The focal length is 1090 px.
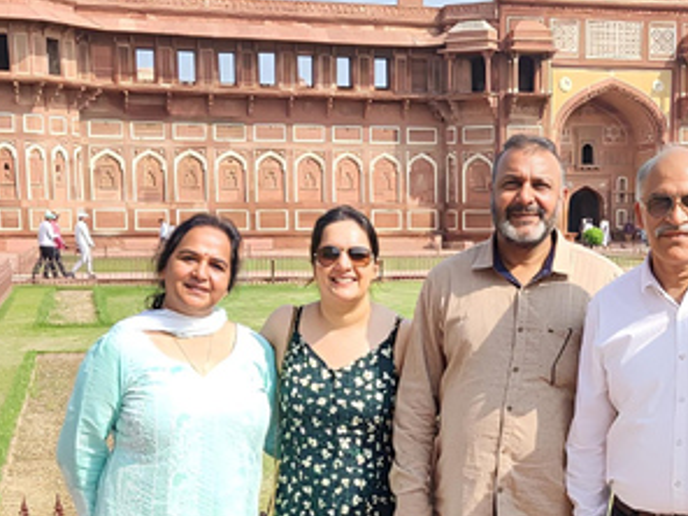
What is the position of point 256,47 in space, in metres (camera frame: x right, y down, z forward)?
(-2.45, -6.11, 33.13)

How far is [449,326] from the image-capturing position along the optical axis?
2.59 meters

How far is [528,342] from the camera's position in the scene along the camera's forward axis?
253 centimetres

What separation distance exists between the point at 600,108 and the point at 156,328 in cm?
3412

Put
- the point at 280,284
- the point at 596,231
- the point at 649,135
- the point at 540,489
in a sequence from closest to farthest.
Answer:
1. the point at 540,489
2. the point at 280,284
3. the point at 596,231
4. the point at 649,135

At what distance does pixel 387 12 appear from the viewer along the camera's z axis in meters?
34.3

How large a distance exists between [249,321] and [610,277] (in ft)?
37.5

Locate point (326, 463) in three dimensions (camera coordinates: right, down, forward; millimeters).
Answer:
(-40, 510, 2703)

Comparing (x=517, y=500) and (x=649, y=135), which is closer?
(x=517, y=500)

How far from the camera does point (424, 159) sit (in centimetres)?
3436

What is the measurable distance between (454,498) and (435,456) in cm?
14

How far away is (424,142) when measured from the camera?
3431 centimetres

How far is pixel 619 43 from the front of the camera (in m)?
33.8

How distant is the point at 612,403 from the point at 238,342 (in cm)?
94

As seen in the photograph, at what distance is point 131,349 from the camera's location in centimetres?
264

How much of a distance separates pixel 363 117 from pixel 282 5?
4.01 m

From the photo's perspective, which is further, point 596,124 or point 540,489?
point 596,124

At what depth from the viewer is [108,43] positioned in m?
32.3

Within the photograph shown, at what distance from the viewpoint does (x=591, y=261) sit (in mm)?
2667

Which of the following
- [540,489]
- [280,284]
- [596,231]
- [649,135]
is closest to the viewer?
[540,489]

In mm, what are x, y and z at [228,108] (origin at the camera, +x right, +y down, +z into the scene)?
(-3287, -4360, 33251)

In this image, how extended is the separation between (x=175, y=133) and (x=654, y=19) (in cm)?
1507

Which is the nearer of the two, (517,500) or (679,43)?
(517,500)
